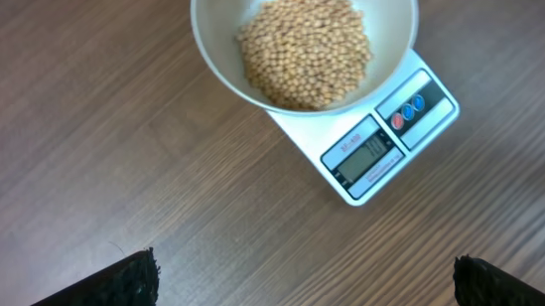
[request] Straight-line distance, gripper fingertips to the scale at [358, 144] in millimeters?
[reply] 223 mm
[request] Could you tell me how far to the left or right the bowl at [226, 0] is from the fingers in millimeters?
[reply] 76 mm to the left
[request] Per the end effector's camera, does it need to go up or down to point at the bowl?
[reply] up
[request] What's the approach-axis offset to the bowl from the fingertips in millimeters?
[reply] 237 mm
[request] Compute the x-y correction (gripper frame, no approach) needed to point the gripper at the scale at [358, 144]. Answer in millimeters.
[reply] 43 mm to the right / 53 mm down
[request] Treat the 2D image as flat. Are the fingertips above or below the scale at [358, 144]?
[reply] below
